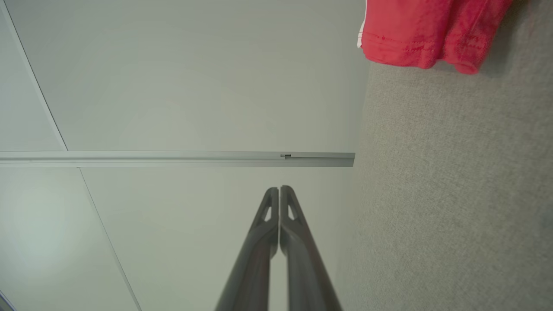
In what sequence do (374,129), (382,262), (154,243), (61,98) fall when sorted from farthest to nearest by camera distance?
1. (154,243)
2. (61,98)
3. (374,129)
4. (382,262)

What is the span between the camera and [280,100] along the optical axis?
26.34 inches

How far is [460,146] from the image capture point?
15.8cm

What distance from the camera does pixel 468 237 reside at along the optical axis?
0.487ft

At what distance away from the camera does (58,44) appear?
609 mm

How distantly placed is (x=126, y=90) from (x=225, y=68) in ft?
1.08

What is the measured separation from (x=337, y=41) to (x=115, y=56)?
0.66 meters

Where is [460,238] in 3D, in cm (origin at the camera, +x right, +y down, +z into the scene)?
(13.8, 4.9, 15.4)

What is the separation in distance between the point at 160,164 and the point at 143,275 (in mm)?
620

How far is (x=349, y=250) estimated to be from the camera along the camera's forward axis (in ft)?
1.35

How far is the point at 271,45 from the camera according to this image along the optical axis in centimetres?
60.7

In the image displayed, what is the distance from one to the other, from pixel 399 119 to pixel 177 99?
65.3 centimetres

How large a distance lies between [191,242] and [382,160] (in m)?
0.88

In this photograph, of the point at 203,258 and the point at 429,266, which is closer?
the point at 429,266

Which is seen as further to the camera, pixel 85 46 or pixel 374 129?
pixel 85 46

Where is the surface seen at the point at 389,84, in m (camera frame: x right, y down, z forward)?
(0.150, -0.117, 0.276)

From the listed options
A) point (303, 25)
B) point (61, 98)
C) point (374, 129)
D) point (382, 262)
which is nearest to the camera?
point (382, 262)

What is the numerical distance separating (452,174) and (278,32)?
600 millimetres

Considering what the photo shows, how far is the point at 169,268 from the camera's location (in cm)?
98.6

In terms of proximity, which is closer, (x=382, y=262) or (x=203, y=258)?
(x=382, y=262)

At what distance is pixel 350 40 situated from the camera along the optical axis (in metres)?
0.60

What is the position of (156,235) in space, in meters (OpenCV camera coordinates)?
(-0.512, 0.268, 0.910)

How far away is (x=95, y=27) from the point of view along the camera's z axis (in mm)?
593
